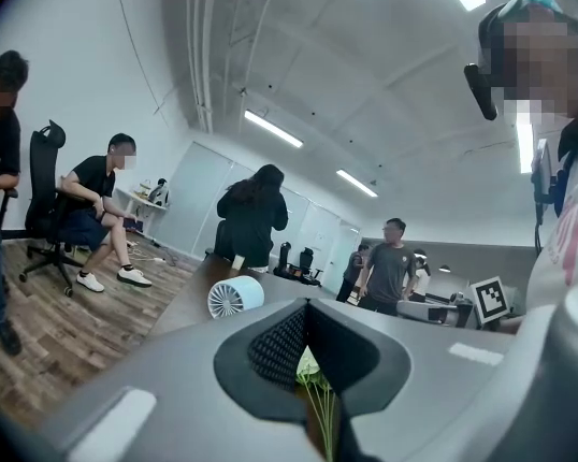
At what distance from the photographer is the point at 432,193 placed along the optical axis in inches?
126.00

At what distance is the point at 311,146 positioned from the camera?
3897 millimetres

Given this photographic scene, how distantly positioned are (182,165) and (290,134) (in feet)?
8.305

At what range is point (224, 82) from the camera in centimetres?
246.4

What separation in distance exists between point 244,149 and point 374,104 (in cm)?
303.9

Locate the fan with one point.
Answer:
(234, 298)

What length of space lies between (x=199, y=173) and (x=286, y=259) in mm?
2778

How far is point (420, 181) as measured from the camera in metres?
3.348

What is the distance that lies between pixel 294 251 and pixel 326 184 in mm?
2146

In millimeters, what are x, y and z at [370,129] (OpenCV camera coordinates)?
(1653, -2111, 2739)

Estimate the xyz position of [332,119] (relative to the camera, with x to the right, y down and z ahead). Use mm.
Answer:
(891, -2378, 2926)

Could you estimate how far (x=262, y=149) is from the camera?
3842 millimetres

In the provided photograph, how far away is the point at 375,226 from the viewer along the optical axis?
15.624 feet

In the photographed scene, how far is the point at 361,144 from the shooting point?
325.8cm

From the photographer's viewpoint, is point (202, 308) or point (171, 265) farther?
point (171, 265)

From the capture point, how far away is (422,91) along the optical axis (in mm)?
1485

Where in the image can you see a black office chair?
(43, 204)

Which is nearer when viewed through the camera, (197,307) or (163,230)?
(197,307)

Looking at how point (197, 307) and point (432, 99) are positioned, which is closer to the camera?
point (197, 307)
